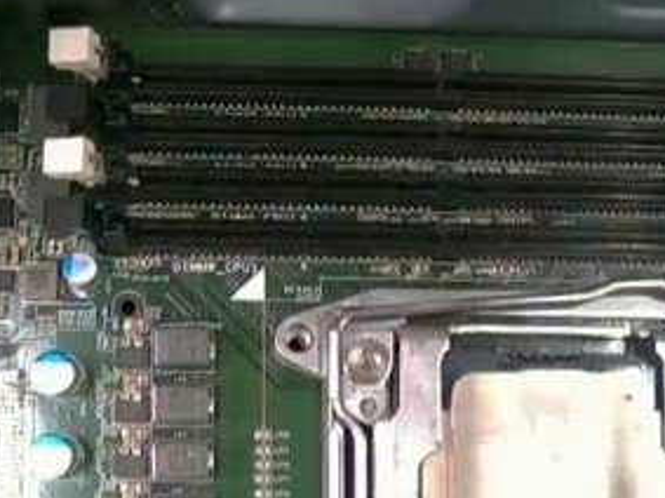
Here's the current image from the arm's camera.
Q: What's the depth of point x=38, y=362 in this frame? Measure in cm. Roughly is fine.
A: 17 centimeters
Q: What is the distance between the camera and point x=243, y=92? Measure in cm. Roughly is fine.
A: 19 centimeters
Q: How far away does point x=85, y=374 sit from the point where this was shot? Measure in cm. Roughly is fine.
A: 18 centimeters
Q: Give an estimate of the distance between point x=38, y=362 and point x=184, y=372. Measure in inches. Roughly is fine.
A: 1 inch
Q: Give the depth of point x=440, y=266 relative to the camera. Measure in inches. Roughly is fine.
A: 7 inches
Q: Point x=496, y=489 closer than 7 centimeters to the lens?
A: no
